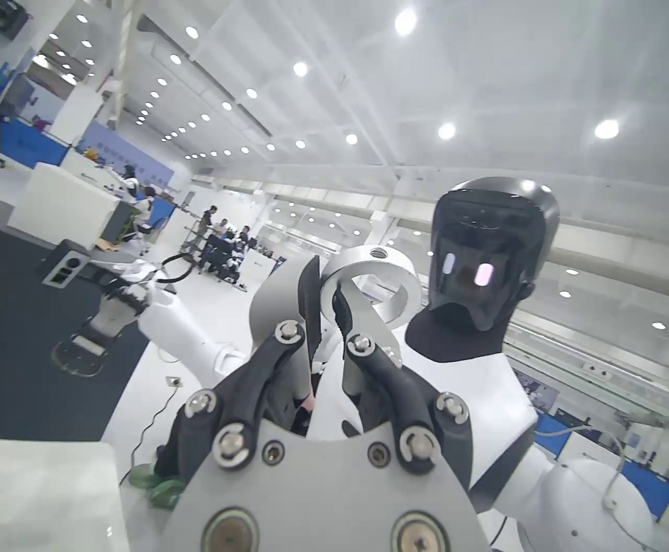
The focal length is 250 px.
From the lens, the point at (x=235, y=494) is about 0.050 m away.
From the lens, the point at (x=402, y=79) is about 3.516 m away.
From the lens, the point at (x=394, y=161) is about 5.224 m away.
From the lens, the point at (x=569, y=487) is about 0.240 m away.
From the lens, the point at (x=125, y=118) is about 6.368 m away.
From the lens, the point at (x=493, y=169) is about 4.254 m away.
